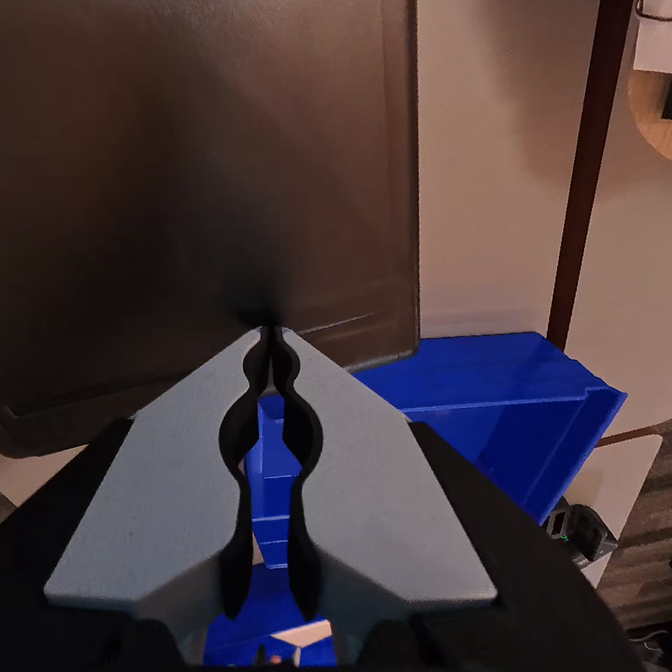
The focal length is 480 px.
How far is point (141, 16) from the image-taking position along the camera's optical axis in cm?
10.1

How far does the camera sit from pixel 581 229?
0.431 metres

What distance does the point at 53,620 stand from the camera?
0.054m

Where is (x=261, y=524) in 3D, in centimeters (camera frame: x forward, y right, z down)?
(47.9, -8.2, 19.9)

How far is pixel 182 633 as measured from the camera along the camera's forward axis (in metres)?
0.065

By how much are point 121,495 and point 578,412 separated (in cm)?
45.1

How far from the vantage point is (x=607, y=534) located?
607 millimetres

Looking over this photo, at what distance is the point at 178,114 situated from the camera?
11.3 cm

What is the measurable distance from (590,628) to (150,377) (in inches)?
5.22

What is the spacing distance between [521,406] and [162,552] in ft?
1.650

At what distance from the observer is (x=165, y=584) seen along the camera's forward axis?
0.196 feet

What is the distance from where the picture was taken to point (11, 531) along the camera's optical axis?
63mm

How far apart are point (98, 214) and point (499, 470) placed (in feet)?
1.744

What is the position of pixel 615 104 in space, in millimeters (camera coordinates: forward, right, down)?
(375, 185, -155)

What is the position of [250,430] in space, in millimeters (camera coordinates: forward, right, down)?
(105, -20, 22)

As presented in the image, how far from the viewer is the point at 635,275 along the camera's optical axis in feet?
1.556
